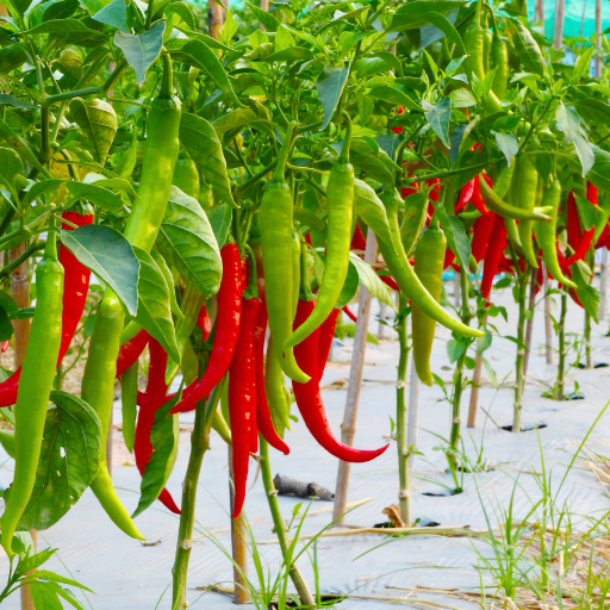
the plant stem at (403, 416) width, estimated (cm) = 1.0
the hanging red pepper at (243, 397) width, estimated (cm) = 1.7
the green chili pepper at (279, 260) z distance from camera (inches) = 27.9
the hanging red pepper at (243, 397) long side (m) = 0.144
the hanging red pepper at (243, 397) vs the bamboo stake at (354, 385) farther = bamboo stake
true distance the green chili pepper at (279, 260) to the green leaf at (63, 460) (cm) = 17.1
